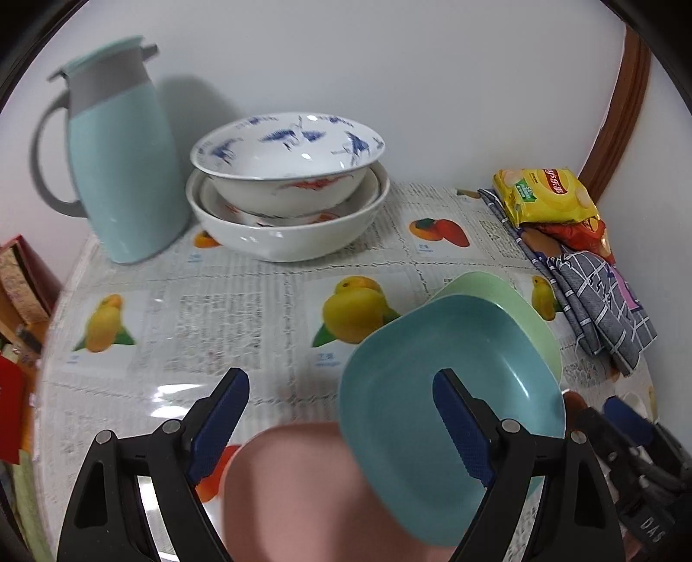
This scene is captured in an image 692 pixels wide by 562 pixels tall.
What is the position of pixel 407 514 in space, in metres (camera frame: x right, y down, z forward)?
(0.033, 0.107, 0.099)

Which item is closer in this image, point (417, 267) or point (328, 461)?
point (328, 461)

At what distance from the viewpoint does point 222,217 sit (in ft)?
0.652

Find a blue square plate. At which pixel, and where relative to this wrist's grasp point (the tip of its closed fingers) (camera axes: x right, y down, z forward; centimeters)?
(404, 393), offset (3.7, 1.9, 1.7)

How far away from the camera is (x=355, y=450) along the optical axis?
11.4 cm

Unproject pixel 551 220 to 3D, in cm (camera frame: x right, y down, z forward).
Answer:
(32.0, -12.3, 29.8)

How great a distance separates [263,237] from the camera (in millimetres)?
183

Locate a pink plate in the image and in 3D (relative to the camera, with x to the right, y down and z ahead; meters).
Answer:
(294,488), at (-0.030, 0.118, 0.135)

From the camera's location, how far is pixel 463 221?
0.330 m

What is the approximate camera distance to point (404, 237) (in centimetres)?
28.7

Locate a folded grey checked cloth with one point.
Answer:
(596, 302)

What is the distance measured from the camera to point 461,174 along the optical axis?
14.94 inches

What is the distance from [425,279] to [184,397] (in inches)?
9.27

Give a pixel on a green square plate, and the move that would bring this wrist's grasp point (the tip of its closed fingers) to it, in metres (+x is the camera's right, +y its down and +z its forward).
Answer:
(519,311), offset (0.175, -0.024, 0.089)

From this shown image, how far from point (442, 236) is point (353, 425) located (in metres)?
0.254

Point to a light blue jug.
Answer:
[121, 164]

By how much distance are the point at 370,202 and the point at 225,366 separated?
0.181 metres

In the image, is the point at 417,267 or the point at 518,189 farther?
the point at 518,189

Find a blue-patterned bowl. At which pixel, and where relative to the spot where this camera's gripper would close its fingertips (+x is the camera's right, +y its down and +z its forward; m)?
(287,151), offset (-0.064, -0.212, 0.145)

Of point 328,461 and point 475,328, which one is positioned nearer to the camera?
point 328,461

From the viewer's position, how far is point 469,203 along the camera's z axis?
0.367 metres

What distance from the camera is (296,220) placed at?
202mm

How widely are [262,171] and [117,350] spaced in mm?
242
